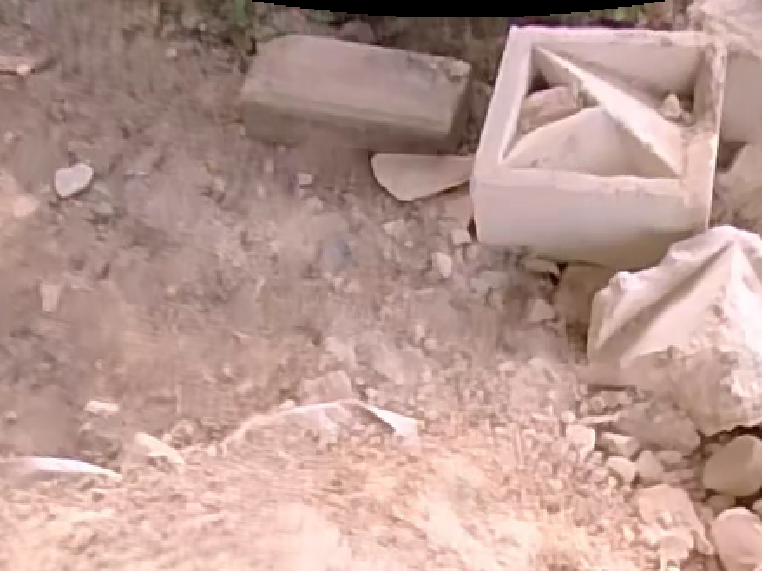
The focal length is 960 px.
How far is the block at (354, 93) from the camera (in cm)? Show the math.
Opposite edges: (243, 82), (468, 109)
True span ≈ 22.3 cm
Span in pixels = sqrt((468 - 243)^2 + (109 - 82)^2) = 227 px
Distance from the camera = focal length * true span / span in pixels = 960 * 22.3 / 227 = 94.3 cm
